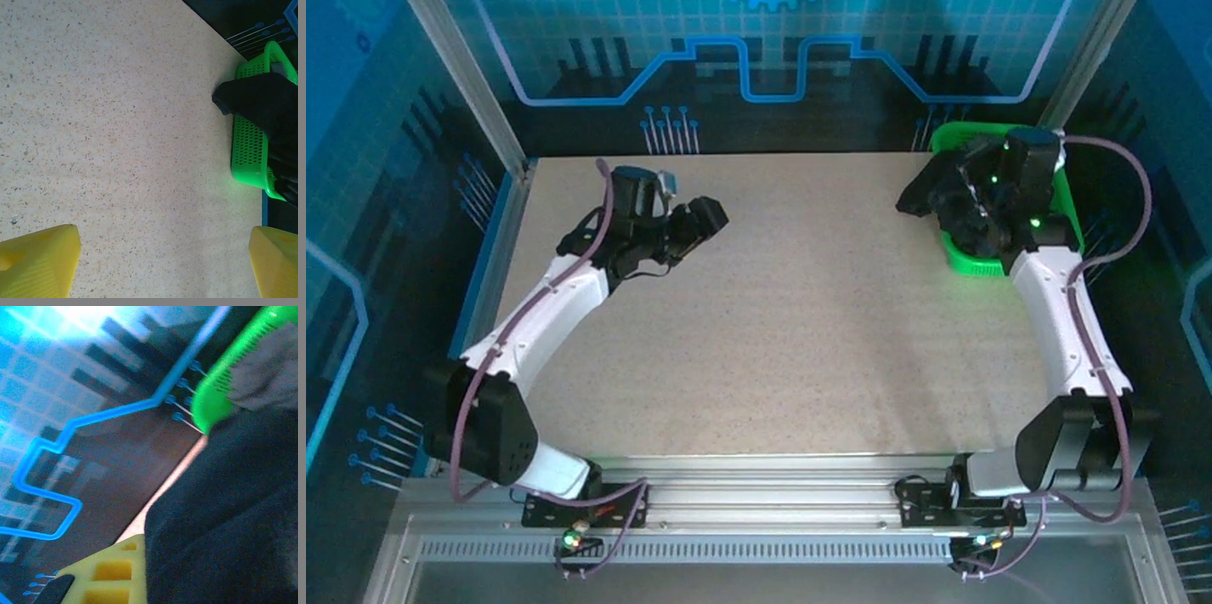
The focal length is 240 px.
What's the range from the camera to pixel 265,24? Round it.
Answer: approximately 53 cm
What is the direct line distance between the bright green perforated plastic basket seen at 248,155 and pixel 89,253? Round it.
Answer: approximately 39 cm
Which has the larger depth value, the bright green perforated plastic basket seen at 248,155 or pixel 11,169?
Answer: the bright green perforated plastic basket seen at 248,155
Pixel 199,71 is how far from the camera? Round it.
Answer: approximately 51 cm
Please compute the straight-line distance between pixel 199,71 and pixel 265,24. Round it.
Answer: approximately 20 cm
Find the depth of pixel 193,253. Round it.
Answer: approximately 46 cm
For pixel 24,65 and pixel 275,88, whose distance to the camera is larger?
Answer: pixel 275,88
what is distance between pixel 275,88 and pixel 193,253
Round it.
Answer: approximately 37 cm
